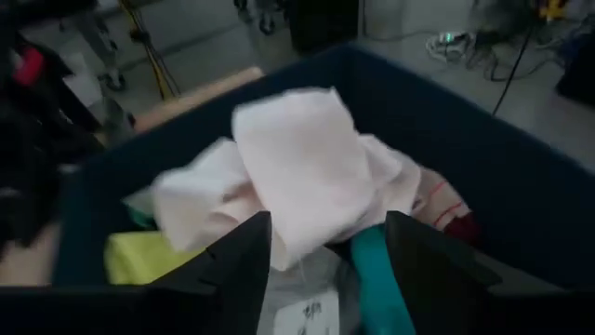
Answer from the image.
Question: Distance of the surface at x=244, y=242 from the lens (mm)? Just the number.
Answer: 77

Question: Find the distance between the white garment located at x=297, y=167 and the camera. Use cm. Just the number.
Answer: 18.4

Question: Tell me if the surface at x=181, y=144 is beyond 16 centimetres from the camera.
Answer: yes

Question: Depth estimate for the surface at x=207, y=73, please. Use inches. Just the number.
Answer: 77.8

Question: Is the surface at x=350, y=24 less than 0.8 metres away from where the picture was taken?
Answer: no

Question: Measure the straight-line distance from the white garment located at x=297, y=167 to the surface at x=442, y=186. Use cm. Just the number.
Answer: 14.1

